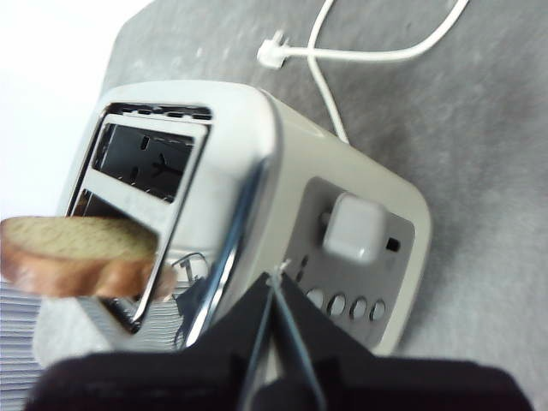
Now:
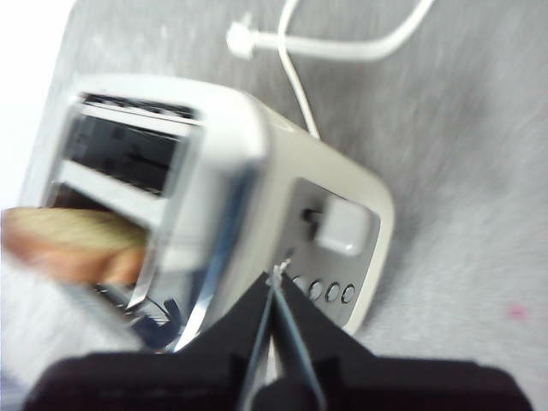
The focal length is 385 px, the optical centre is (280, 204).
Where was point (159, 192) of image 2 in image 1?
[172, 197]
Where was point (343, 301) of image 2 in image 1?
[372, 319]
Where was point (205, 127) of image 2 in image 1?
[213, 125]
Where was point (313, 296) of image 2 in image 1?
[335, 312]
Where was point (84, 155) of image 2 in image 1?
[108, 164]
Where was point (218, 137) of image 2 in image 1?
[226, 135]
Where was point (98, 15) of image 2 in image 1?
[142, 44]
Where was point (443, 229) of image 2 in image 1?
[488, 241]
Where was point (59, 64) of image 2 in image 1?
[107, 91]
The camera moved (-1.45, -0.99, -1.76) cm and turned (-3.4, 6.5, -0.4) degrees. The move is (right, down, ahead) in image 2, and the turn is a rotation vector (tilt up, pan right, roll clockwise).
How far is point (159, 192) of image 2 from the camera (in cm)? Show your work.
Same point in image 1: (172, 197)
Lens distortion: small
Without the rotation = (172, 197) rotated by (3.4, -6.5, 0.4) degrees = (123, 172)
Disparity in x = 123 - 159 = -36 px
Pixels from centre = 123 - 280 = -157 px
Depth = (focal length × move right - pixels from centre × move ahead) / disparity = (385 × (-1.45) - (-157) × (-1.76)) / (-36) = (-558.25 - 276.32) / (-36) = -834.57 / (-36) = 23.2 cm
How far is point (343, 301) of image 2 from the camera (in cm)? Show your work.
Same point in image 1: (372, 319)
Lens distortion: small
Without the rotation = (372, 319) rotated by (3.4, -6.5, 0.4) degrees = (325, 293)
Disparity in x = 325 - 343 = -18 px
Pixels from centre = 325 - 280 = 45 px
Depth = (focal length × move right - pixels from centre × move ahead) / disparity = (385 × (-1.45) - 45 × (-1.76)) / (-18) = (-558.25 - (-79.2)) / (-18) = -479.05 / (-18) = 26.6 cm
